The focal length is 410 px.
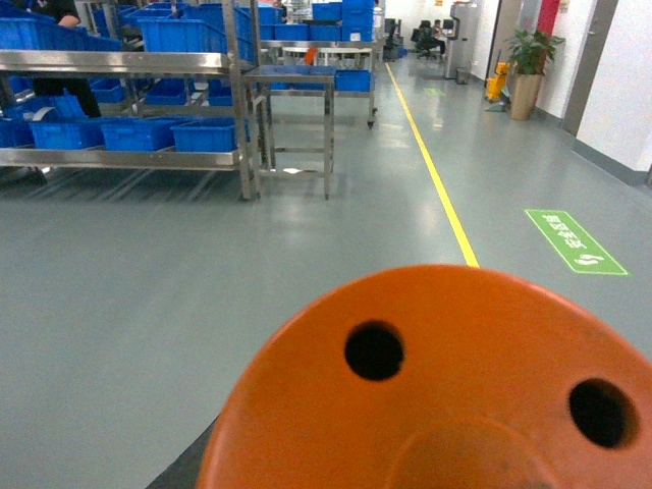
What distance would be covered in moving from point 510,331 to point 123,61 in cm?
261.2

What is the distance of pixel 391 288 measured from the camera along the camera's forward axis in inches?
3.26

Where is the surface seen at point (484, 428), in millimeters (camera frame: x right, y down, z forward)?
(24, 28, 65)

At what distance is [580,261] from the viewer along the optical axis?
2.10 meters

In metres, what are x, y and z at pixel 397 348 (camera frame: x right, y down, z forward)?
(0.013, 0.019, 0.083)

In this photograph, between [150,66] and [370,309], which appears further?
[150,66]

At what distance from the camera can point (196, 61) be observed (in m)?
2.17

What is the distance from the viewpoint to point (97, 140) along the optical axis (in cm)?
265.7

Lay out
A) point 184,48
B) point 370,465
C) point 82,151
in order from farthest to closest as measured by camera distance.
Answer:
1. point 82,151
2. point 184,48
3. point 370,465

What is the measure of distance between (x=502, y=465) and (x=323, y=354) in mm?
34

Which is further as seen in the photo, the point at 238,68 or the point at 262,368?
the point at 238,68

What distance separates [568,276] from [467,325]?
86.69 inches

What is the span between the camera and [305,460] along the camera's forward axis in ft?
0.21

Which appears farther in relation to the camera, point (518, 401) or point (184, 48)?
point (184, 48)

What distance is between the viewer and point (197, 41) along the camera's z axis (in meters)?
2.14

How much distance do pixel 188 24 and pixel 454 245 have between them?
5.967 feet

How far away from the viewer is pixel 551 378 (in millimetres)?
70

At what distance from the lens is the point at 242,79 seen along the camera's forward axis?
2.38 m

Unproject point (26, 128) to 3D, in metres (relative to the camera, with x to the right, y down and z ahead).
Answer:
(-1.968, -0.808, 2.629)

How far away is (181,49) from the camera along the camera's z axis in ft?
7.08

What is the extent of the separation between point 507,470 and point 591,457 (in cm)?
1.4

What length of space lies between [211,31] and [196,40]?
0.15m

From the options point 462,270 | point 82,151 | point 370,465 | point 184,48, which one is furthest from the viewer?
point 82,151
